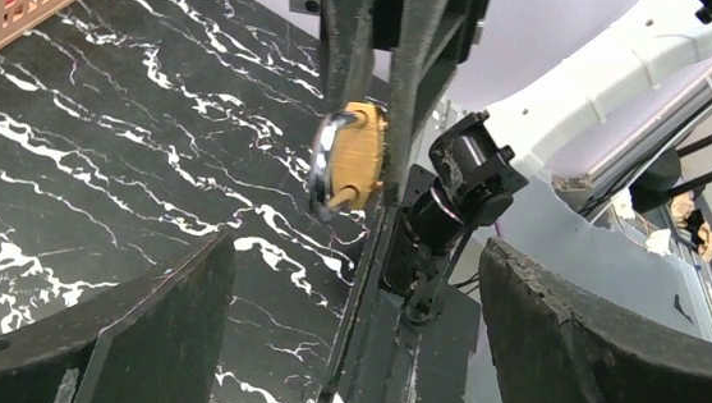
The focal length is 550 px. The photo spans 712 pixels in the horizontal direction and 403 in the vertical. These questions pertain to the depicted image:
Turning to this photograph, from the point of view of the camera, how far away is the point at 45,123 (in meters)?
0.456

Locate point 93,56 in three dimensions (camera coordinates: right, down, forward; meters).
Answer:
(-0.254, -0.140, 0.530)

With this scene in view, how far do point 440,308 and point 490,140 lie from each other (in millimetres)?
172

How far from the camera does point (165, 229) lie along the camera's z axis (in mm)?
453

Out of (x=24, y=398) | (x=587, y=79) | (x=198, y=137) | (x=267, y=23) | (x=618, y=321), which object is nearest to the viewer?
(x=24, y=398)

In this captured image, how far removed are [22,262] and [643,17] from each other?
1.670ft

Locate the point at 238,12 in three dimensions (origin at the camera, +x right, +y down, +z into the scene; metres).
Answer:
(-0.152, -0.244, 0.704)

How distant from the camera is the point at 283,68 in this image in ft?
2.222

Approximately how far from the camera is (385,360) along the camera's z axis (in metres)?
0.483

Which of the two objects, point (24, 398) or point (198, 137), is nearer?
point (24, 398)

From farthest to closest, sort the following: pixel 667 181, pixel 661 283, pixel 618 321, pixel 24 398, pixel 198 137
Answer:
pixel 667 181, pixel 661 283, pixel 198 137, pixel 618 321, pixel 24 398

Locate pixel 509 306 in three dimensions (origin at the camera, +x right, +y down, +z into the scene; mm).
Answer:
(32, 22, 118)

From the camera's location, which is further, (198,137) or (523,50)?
(523,50)

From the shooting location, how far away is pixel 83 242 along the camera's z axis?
1.345 feet

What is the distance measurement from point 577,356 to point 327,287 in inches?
16.73

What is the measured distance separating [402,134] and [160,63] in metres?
0.476

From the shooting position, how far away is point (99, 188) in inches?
17.53

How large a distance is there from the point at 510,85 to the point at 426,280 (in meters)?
0.366

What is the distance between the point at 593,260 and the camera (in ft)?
2.502

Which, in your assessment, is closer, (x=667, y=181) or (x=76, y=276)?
(x=76, y=276)

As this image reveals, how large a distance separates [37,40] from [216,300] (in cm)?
48.8

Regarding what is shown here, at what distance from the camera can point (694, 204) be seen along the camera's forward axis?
277.3cm

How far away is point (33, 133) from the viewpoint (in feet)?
1.458
